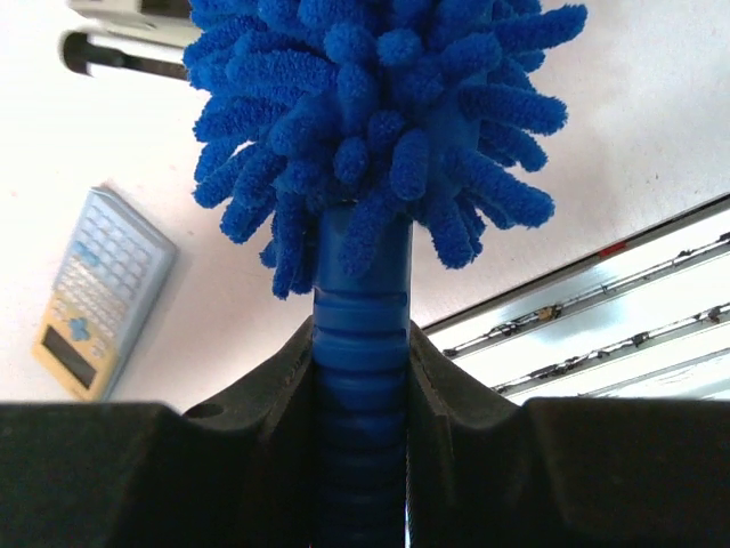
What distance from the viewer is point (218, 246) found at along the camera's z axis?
0.990 ft

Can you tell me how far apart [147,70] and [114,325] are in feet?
0.589

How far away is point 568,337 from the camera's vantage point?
0.760 ft

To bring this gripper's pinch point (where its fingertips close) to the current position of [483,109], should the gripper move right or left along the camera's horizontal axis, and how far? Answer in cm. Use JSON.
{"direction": "right", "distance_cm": 2.7}

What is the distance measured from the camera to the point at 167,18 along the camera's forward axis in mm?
228

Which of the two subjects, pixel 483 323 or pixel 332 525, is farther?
pixel 483 323

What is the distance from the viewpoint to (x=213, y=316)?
1.024 feet

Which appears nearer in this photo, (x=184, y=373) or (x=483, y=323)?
(x=483, y=323)

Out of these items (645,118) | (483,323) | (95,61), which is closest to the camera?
(645,118)

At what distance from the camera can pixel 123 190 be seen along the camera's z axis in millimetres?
324

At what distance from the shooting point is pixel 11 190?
0.368 meters

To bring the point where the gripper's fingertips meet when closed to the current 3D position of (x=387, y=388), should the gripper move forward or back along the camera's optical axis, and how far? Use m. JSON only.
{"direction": "back", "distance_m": 0.040}

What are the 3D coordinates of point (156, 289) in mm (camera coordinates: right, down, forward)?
(-149, 11, 319)

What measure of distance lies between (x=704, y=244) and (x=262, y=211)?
0.670 ft

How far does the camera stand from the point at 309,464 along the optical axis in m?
0.102

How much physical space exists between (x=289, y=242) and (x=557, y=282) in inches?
6.66

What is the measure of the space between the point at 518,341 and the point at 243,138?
18.8 cm

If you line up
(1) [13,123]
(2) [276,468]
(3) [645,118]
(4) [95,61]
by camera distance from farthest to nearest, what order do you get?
(1) [13,123]
(4) [95,61]
(3) [645,118]
(2) [276,468]

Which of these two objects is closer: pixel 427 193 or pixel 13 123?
pixel 427 193

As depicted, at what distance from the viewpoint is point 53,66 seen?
0.331 metres

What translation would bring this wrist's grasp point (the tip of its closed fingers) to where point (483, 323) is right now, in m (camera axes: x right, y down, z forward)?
(0.066, 0.010, 0.097)

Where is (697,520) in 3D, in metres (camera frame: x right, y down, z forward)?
(0.022, 0.016, 0.030)

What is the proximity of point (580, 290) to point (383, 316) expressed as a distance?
0.157 m

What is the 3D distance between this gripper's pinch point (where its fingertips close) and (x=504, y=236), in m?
0.120

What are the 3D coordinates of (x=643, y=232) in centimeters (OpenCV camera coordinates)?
(13.3, -2.0, 21.2)

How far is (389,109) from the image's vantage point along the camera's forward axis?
0.097 m

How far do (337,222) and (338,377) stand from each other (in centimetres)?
3.7
